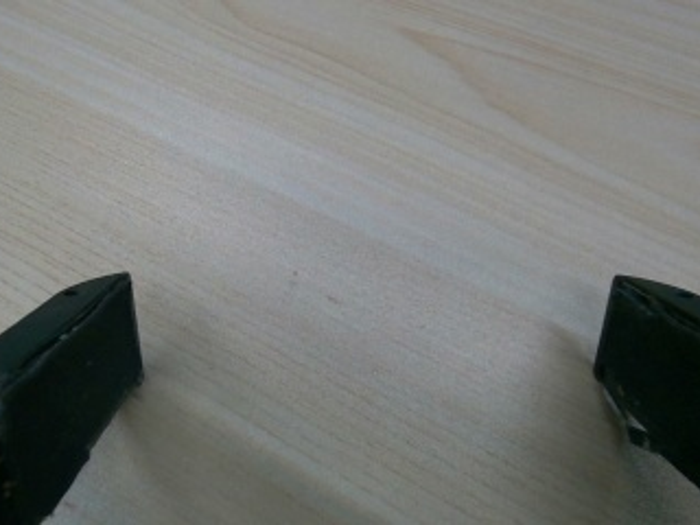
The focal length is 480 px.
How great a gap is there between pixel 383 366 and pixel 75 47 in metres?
0.161

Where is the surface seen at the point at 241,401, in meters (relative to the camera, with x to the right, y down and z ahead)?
(-0.028, 0.036, 0.122)

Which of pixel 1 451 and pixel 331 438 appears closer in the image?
pixel 1 451

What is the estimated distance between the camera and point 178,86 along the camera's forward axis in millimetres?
163

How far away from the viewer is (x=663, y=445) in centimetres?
8.4

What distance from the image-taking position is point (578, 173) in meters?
0.154

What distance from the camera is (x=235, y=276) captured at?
135mm

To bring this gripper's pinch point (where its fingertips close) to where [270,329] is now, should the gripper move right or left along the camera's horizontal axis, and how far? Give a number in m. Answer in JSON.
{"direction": "left", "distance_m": 0.025}

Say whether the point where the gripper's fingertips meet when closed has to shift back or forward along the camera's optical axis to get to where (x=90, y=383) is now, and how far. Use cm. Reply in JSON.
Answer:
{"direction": "back", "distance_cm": 3.7}

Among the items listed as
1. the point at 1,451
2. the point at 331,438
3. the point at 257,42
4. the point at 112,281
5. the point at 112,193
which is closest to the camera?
the point at 1,451

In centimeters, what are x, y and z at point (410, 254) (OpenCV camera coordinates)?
(1.7, -0.2, 14.0)

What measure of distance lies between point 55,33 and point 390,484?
7.65 inches

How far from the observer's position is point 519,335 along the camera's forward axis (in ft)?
0.432

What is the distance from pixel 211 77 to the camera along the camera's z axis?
0.166 metres

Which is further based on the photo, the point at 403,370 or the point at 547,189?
the point at 547,189

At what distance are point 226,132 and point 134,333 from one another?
8.7 cm

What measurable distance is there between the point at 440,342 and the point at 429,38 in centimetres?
11.5

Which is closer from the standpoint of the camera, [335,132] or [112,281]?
[112,281]

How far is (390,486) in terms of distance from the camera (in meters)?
0.116

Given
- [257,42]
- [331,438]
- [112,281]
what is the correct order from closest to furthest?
[112,281] < [331,438] < [257,42]

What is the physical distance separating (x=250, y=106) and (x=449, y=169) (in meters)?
0.070

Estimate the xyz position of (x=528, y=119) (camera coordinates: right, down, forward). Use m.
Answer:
(0.060, -0.048, 0.163)

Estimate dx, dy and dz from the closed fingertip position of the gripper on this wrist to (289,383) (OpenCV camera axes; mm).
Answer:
(-19, 25, 11)

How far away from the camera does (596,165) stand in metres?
0.155

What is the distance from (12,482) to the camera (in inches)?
2.38

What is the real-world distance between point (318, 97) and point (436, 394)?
0.344 feet

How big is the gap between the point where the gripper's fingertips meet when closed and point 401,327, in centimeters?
2.4
